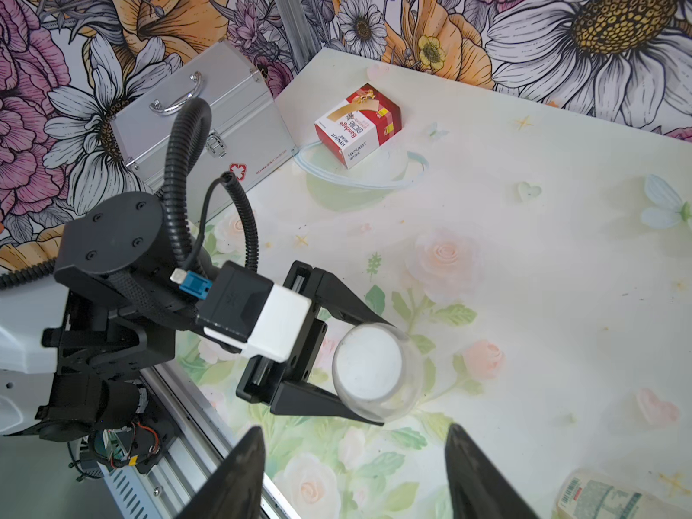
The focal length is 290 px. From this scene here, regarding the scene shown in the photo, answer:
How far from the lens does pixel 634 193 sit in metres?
0.407

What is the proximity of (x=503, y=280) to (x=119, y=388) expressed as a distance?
561 mm

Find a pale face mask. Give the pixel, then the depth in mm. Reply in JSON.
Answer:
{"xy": [360, 180], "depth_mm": 543}

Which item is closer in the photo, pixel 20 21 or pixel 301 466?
pixel 301 466

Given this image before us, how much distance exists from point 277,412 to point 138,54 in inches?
25.43

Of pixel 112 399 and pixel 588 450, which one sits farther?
pixel 112 399

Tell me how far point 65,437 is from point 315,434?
0.296 metres

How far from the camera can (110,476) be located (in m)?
0.425

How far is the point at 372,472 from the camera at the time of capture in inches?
13.54

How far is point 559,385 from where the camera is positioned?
1.093 feet

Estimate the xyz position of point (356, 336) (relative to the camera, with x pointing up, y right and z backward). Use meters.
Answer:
(-0.041, 0.006, -0.163)

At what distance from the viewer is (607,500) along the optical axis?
0.724 ft

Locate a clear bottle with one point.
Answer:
(410,390)

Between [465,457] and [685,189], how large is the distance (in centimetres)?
56.1

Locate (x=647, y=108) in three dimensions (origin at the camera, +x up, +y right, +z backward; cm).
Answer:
(21.1, 45.4, -43.1)

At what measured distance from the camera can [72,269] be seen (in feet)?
0.578

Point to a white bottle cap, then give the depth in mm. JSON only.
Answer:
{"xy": [369, 361], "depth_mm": 157}

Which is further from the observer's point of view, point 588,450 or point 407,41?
point 407,41

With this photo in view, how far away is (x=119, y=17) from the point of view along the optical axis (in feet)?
1.662

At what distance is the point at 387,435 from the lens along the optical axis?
1.167ft
